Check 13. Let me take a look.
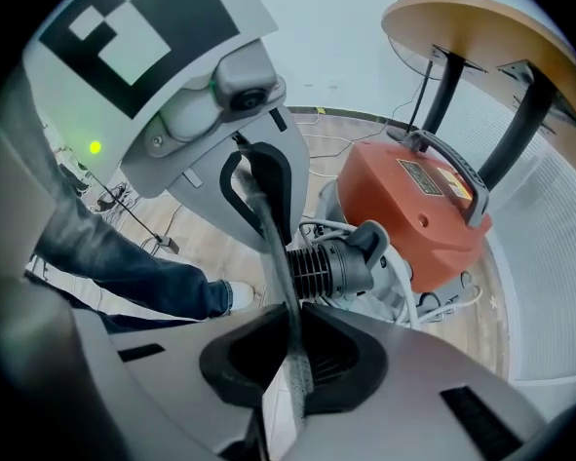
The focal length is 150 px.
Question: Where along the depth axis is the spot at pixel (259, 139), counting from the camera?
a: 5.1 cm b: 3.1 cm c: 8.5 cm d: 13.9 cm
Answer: c: 8.5 cm

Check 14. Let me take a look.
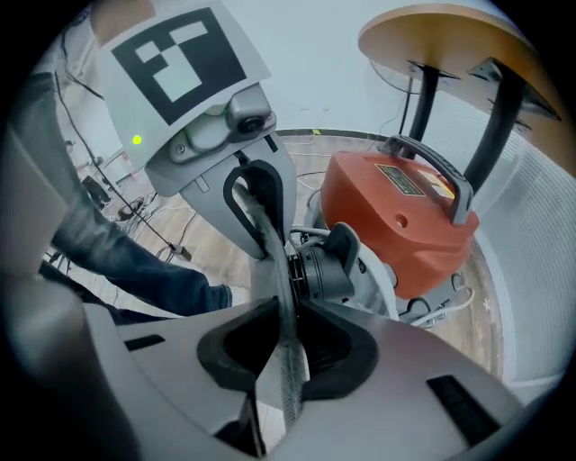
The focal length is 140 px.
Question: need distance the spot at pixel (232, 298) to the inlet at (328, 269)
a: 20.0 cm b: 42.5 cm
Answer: b: 42.5 cm

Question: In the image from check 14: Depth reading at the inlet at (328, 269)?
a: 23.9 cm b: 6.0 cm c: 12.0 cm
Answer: c: 12.0 cm

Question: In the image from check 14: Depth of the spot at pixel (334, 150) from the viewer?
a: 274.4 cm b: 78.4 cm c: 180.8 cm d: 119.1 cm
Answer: d: 119.1 cm

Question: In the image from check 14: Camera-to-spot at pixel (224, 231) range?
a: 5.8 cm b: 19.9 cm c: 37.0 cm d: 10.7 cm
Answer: d: 10.7 cm

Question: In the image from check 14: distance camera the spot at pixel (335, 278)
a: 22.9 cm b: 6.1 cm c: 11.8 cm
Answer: c: 11.8 cm

